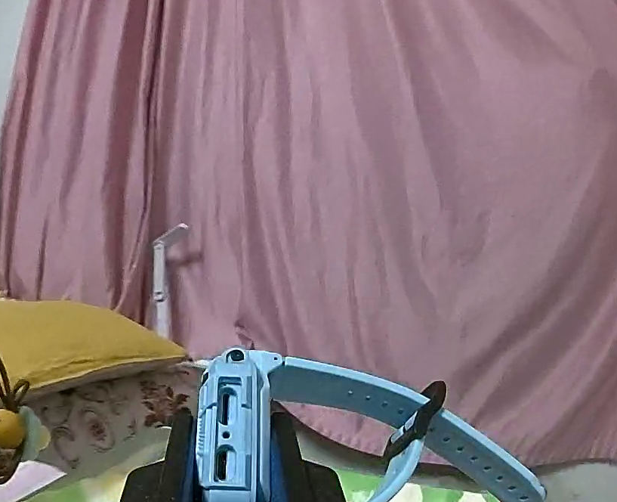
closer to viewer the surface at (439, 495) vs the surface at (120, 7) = the surface at (439, 495)
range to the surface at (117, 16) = 1.42 m
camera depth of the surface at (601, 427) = 1.06 m
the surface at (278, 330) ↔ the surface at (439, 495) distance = 1.09 m
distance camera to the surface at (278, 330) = 1.40 m
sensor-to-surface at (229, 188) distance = 1.41 m
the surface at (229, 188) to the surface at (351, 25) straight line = 0.63 m
